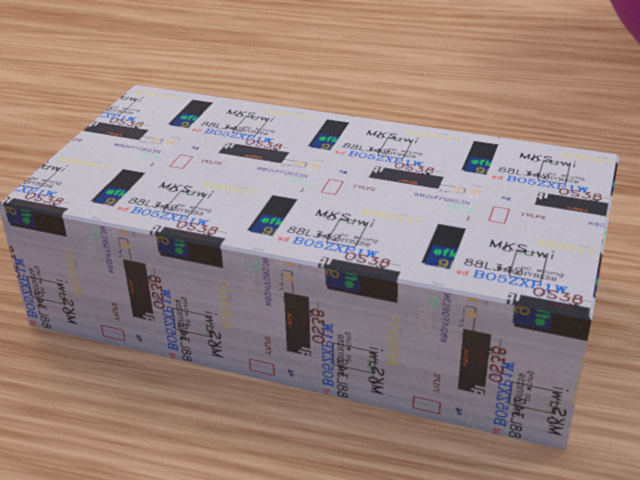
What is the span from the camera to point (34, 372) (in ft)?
0.961

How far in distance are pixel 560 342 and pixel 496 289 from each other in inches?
0.84

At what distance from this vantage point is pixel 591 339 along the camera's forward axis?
0.301 metres

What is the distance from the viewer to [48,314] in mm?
304

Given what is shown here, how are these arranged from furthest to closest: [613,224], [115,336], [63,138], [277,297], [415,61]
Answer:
[415,61]
[63,138]
[613,224]
[115,336]
[277,297]

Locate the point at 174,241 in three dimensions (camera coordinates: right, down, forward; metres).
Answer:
(-0.042, 0.000, 0.267)

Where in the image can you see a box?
[325,254]

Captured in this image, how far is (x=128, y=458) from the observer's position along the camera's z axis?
0.863ft

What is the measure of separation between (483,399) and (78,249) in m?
0.128

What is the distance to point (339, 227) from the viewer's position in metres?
0.268

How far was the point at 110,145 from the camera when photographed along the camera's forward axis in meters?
0.311

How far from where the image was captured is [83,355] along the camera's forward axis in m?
0.299

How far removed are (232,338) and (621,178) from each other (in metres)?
0.189

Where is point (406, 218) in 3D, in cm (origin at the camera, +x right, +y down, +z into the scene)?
(2.5, -0.6, 27.1)

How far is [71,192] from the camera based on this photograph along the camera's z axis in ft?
0.940

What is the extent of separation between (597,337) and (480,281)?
76 millimetres

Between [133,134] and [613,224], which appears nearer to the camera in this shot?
[133,134]

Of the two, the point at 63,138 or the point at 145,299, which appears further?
the point at 63,138
